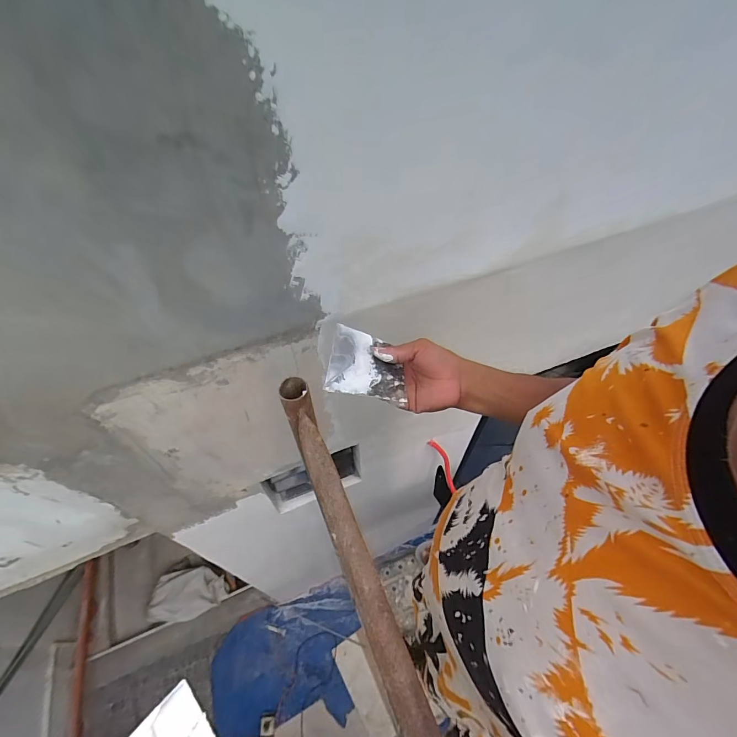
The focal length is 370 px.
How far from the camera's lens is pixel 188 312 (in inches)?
23.83

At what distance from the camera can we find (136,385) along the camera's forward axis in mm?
679

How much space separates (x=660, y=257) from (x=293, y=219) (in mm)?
1227

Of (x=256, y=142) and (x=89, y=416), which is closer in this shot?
(x=256, y=142)

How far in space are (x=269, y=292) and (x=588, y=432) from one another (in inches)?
20.88

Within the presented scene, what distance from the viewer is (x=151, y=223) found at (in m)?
0.476

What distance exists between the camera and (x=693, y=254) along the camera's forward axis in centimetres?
124.2

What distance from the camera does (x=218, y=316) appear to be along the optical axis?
2.090 feet

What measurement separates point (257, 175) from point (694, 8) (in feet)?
2.293

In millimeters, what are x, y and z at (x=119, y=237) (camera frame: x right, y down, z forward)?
(-319, -168, 476)

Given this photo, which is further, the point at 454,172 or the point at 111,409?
the point at 111,409

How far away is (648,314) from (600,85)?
48.21 inches

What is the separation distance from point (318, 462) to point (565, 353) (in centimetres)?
132.7

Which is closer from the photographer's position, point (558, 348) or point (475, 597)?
point (475, 597)

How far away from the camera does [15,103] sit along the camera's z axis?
352mm

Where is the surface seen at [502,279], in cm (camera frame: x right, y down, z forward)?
(32.7, -21.6, 90.5)

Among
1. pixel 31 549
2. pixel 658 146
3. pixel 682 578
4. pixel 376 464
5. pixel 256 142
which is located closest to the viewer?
pixel 682 578

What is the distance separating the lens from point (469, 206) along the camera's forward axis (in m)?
0.658

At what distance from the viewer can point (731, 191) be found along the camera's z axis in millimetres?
1012

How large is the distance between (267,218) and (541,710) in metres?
0.575

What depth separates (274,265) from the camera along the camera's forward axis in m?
0.599

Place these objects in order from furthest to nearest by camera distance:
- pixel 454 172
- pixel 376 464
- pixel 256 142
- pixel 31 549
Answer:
pixel 376 464, pixel 31 549, pixel 454 172, pixel 256 142

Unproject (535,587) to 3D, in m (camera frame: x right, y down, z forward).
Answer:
(0.106, 0.140, 0.237)
